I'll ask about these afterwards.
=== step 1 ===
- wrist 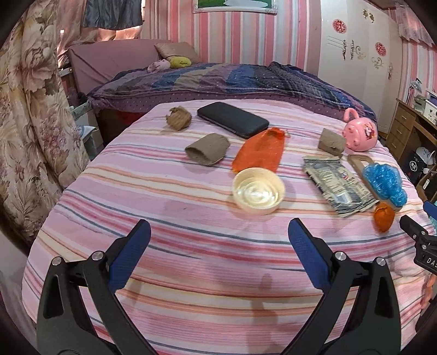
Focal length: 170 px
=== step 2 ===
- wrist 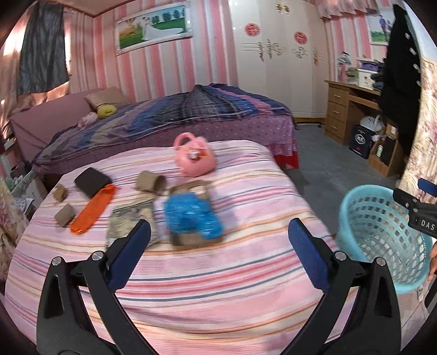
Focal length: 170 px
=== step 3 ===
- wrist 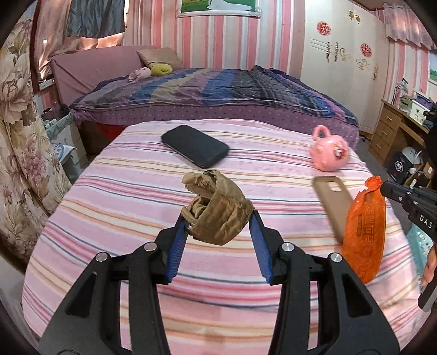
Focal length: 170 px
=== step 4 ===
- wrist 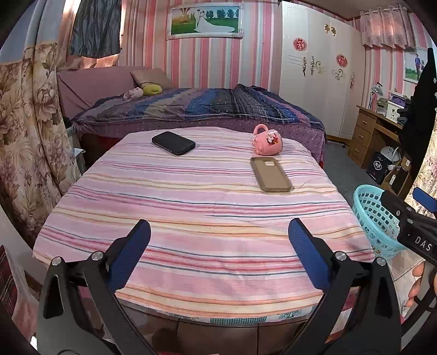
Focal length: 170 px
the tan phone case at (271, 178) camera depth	40.5 centimetres.
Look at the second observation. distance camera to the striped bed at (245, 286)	16.0 centimetres.
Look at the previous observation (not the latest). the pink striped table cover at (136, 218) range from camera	22.0 centimetres.
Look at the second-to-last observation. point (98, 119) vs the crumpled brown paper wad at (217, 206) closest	The crumpled brown paper wad at (217, 206).
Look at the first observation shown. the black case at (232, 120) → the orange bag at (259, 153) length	11.5 centimetres.
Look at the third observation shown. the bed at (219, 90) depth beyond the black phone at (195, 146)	51.0 centimetres.
